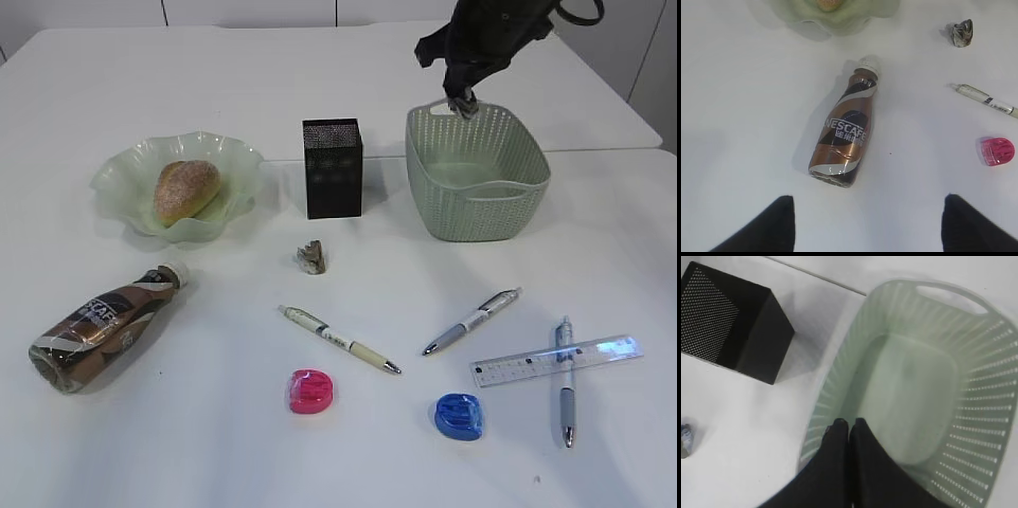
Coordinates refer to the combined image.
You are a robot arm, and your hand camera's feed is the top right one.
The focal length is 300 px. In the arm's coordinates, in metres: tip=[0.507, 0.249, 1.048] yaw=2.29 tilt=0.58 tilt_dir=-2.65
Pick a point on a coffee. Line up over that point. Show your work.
Coffee: at (845, 135)
Spot straight below the gripper: (834, 201)
Error right in the picture ≈ 0.008 m
Error up in the picture ≈ 0.076 m
Picture right, in the arm's axes = (cos(yaw), sin(yaw)) = (cos(2.29), sin(2.29)) = (-0.659, 0.752)
Picture up, in the arm's axes = (-sin(yaw), cos(yaw)) = (-0.752, -0.659)
Move = error right × picture right + error up × picture up = 0.008 × (-0.659, 0.752) + 0.076 × (-0.752, -0.659) = (-0.062, -0.044) m
Target = tip + move = (0.507, 0.249) + (-0.062, -0.044) = (0.445, 0.205) m
Distance to move = √((-0.062)² + (-0.044)²) = 0.076 m
Lined up before the move (within 0.02 m)? 0.076 ≥ 0.02, so no
